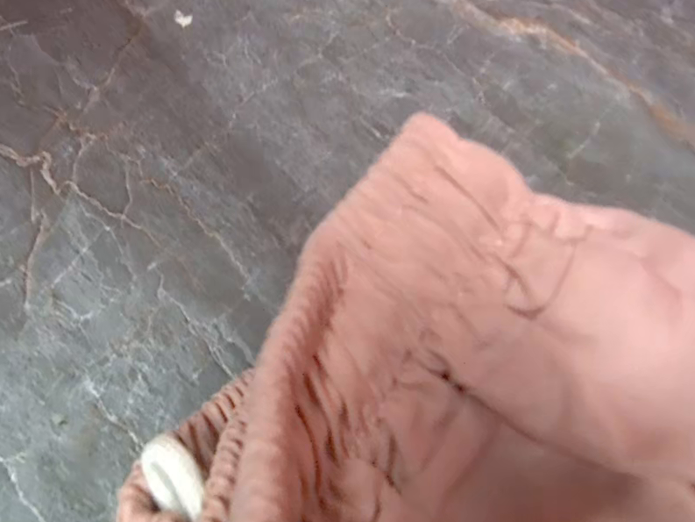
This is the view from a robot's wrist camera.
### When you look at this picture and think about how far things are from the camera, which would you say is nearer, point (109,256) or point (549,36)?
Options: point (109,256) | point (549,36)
point (109,256)

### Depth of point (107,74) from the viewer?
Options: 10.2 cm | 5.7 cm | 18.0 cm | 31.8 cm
18.0 cm

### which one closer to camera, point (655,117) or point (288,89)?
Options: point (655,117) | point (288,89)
point (288,89)

